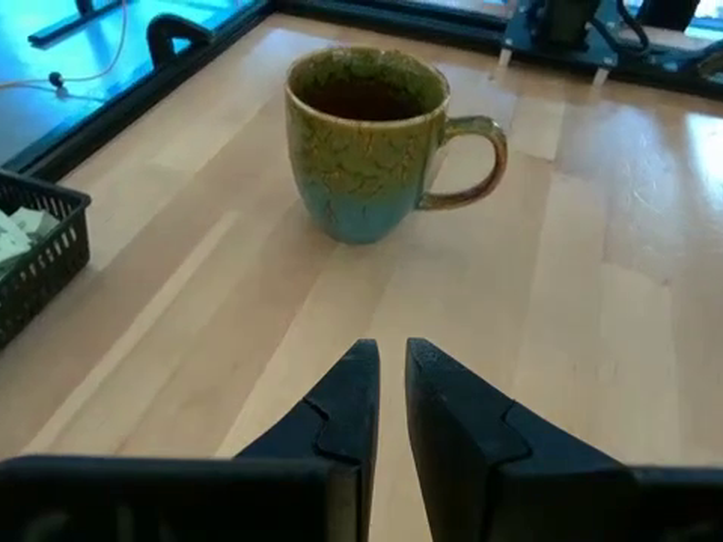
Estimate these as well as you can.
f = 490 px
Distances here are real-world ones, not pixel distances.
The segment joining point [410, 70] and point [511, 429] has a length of 307 mm.
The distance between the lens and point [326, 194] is 315 mm.
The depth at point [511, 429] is 66 mm.
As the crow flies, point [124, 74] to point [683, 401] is 2522 mm.
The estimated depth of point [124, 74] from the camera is 2212 mm.
